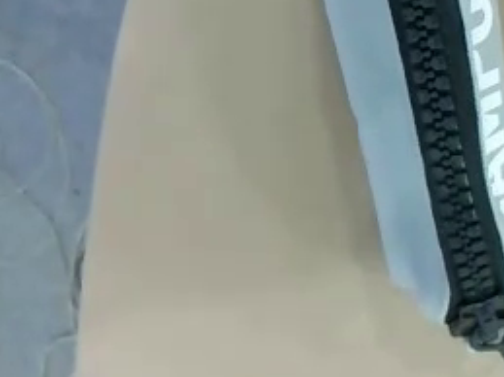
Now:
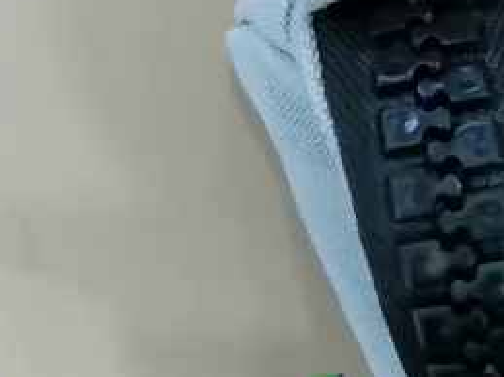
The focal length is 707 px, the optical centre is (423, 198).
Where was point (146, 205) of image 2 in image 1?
[244, 13]
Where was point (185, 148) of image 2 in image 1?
out of view
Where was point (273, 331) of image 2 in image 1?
[300, 91]
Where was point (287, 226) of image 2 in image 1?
[317, 28]
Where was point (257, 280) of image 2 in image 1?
[297, 59]
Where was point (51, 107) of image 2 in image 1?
out of view
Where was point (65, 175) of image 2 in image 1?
out of view
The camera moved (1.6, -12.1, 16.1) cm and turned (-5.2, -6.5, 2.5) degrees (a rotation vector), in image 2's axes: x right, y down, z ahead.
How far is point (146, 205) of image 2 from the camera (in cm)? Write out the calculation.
Same point in image 1: (244, 13)
Lens distortion: too large to triangulate
Depth by eye ≈ 17.2 cm
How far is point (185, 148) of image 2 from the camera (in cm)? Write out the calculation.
Same point in image 1: out of view, so can't triangulate
Depth by eye ≈ 16.6 cm
